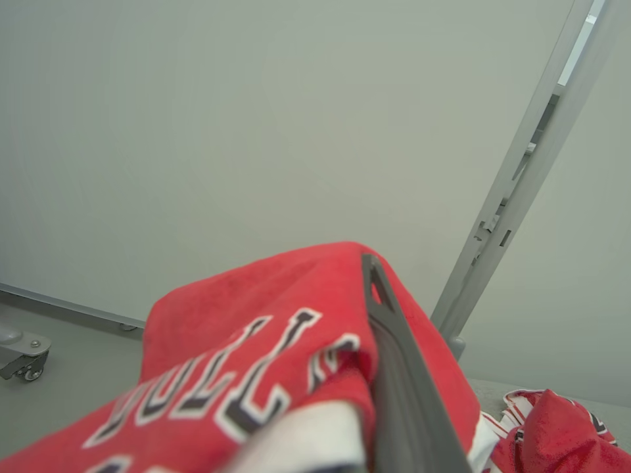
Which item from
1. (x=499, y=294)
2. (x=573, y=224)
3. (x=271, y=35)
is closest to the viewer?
(x=271, y=35)

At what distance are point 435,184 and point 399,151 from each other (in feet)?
0.29

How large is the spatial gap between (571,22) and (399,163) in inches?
13.04

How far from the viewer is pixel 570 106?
47.9 centimetres

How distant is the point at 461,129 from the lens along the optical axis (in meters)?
0.52

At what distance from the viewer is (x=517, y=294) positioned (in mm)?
619

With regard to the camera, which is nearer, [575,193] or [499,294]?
[575,193]

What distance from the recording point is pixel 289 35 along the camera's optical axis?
0.49m

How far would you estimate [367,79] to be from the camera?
504 millimetres

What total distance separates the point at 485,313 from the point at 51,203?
35.12 inches

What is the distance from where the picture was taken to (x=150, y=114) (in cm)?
56.2

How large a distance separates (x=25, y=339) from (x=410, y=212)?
765 mm

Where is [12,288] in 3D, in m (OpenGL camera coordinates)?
(-0.664, -0.113, -0.737)

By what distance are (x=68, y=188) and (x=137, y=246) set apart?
0.16m

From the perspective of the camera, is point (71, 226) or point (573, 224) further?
point (71, 226)

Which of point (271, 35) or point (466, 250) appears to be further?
point (466, 250)

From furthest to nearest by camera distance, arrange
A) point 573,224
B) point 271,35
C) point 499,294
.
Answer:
point 499,294 → point 573,224 → point 271,35

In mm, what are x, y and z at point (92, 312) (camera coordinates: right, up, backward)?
(-491, -168, -742)

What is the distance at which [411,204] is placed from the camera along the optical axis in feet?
1.90

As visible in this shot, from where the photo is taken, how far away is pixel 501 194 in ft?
1.83

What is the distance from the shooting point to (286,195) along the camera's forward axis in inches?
23.42

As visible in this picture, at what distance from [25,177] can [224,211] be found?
38.2 cm

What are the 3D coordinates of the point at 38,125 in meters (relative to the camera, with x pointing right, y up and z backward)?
(-0.488, 0.196, -0.589)
